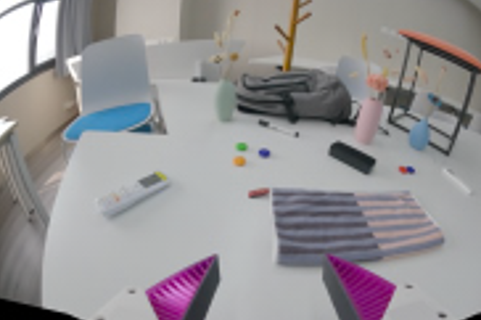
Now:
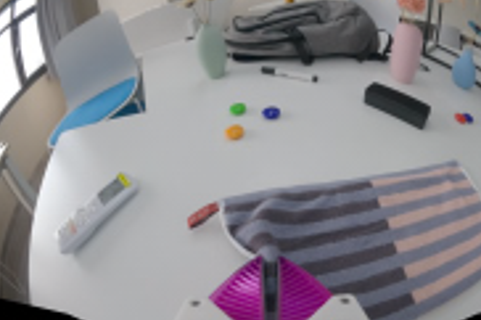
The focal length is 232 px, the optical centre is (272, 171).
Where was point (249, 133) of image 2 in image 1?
[249, 163]
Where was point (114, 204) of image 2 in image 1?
[152, 190]
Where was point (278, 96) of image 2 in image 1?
[269, 142]
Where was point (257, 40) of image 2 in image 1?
[259, 99]
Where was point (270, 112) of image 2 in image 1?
[264, 152]
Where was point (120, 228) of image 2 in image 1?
[155, 206]
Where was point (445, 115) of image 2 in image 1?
[390, 166]
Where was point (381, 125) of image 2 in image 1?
[338, 170]
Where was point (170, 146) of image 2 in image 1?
[192, 162]
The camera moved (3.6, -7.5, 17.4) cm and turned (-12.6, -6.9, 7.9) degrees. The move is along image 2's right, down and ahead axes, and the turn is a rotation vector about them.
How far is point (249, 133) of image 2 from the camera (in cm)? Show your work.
Same point in image 1: (249, 163)
Lens distortion: small
Corrected for the turn = (249, 163) rotated by (12.6, 6.9, -7.9) degrees = (272, 112)
Shift in x = 272 - 249 = 23 px
Pixels from centre = 272 - 272 = 0 px
Depth = (focal length * move right - pixels from centre * move ahead) / shift = (232 * 3.6 - 0 * 17.4) / 23 = (835.2 - 0) / 23 = 835.2 / 23 = 36.3 cm
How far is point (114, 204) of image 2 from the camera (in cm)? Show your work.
Same point in image 1: (152, 190)
Lens distortion: too large to triangulate
Estimated depth ~ 26.3 cm
